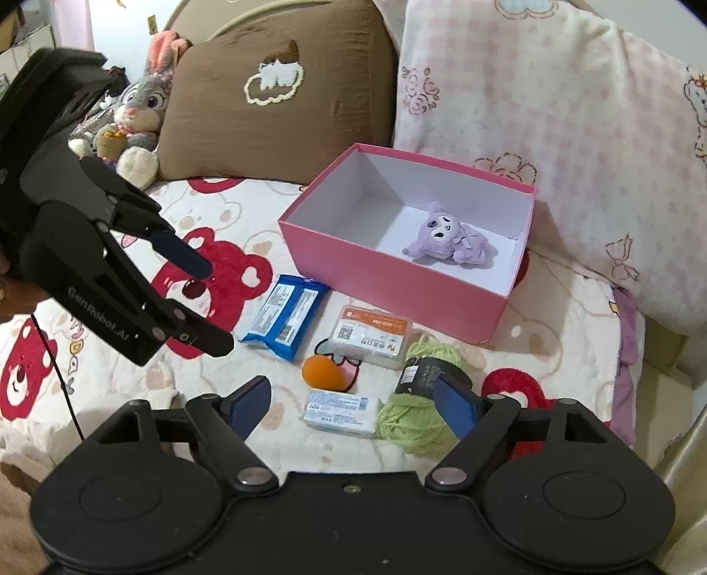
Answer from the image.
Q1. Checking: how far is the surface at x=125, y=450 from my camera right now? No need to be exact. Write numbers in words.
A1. Two inches

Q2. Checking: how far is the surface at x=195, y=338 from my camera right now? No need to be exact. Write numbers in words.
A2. Seven inches

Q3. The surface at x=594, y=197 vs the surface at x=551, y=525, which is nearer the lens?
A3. The surface at x=551, y=525

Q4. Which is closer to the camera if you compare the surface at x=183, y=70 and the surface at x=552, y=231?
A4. The surface at x=552, y=231

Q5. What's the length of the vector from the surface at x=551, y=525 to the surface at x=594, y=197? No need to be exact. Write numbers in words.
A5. Eighteen inches

